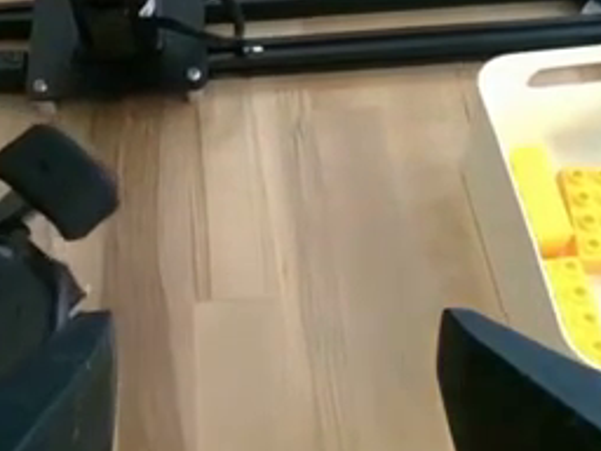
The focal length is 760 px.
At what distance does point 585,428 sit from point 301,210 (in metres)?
0.42

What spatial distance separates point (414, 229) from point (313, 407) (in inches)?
5.27

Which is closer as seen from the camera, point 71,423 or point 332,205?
point 71,423

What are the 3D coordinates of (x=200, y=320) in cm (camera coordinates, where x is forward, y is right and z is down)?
(45.3, -6.1, 5.7)

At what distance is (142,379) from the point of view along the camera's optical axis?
432mm

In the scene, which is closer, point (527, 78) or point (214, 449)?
point (214, 449)

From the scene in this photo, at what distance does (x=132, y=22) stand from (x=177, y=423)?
0.855 feet

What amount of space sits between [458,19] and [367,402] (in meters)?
0.30

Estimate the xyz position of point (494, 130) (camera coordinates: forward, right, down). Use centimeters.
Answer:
(43.5, 10.5, -5.3)

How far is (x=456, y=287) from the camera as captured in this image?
1.558 feet

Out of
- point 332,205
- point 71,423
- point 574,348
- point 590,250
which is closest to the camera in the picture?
point 71,423

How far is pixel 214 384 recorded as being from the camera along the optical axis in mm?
435

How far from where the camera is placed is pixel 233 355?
17.46 inches

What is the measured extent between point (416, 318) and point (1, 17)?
36.7cm

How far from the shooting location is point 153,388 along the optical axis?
0.43 meters

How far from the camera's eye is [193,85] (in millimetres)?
516

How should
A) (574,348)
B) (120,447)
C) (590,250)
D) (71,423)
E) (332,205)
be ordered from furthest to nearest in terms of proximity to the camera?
(332,205) > (590,250) > (120,447) > (574,348) > (71,423)

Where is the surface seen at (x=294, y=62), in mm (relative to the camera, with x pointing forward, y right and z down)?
(545, -6, -116)

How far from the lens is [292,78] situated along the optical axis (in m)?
0.55

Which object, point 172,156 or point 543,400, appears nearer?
point 543,400

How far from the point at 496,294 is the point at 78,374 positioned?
1.372ft

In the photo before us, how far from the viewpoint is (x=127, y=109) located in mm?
528

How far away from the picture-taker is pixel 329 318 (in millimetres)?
460
